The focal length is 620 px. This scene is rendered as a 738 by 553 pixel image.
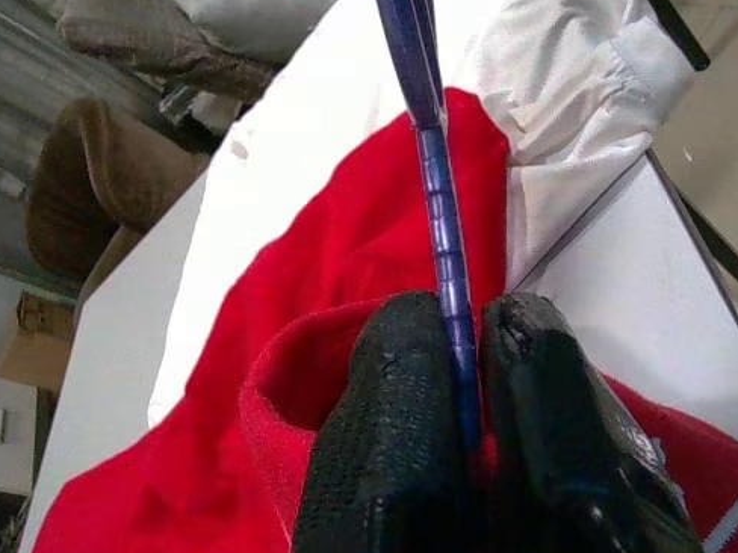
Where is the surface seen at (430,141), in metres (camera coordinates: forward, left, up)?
(0.092, -0.009, 0.020)

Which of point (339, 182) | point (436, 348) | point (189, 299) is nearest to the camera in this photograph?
point (436, 348)

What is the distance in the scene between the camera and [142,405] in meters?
0.569

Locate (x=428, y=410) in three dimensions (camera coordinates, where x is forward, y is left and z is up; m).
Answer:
(0.065, -0.006, -0.014)

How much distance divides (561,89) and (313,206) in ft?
0.512

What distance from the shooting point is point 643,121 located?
0.251 m

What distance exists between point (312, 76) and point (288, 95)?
0.037 metres

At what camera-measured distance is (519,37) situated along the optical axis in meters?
0.338

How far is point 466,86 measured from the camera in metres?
0.354

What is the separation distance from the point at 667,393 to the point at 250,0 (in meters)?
0.923

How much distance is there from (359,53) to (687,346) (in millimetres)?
366

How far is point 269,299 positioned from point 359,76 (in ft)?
0.713

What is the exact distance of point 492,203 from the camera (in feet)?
0.882

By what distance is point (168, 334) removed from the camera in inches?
22.39

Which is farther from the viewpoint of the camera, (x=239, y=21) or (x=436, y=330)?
(x=239, y=21)

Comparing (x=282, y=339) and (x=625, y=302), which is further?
(x=625, y=302)

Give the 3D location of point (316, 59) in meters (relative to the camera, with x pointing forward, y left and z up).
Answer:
(0.554, 0.046, 0.194)

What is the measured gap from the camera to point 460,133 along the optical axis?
29.4 centimetres

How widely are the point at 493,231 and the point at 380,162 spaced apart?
9.0 cm

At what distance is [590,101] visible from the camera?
0.269m

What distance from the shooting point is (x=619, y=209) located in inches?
10.00

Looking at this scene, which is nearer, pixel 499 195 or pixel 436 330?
pixel 436 330

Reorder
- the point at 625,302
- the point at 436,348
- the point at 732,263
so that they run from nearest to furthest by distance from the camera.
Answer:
1. the point at 436,348
2. the point at 625,302
3. the point at 732,263
